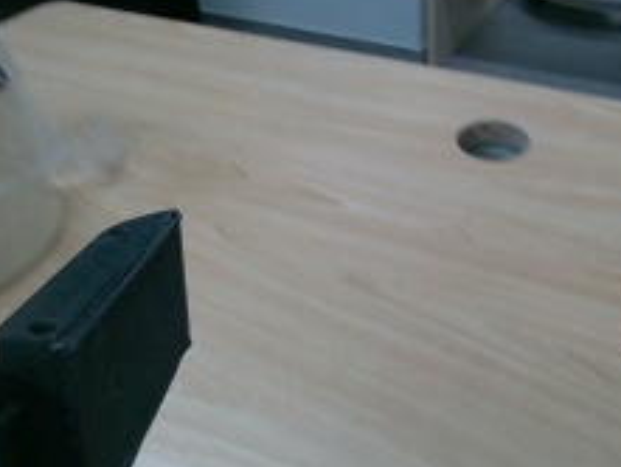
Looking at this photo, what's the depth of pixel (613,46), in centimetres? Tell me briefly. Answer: Pixel (613,46) is at a depth of 166.6 centimetres.
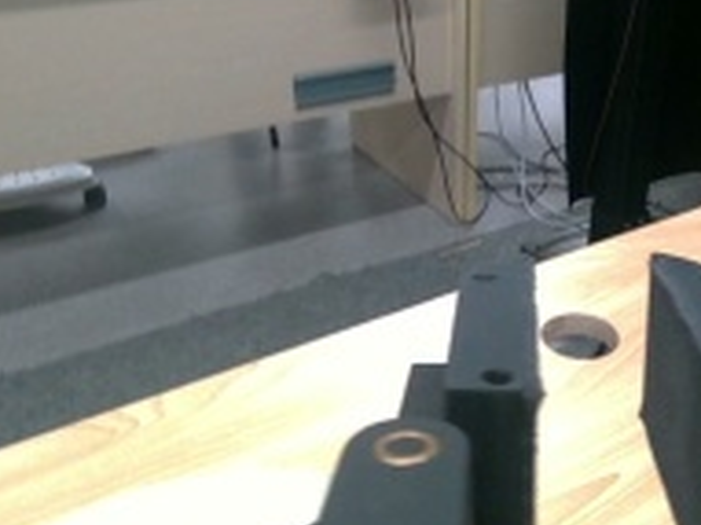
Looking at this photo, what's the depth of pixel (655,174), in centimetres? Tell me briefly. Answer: Pixel (655,174) is at a depth of 163.4 centimetres.
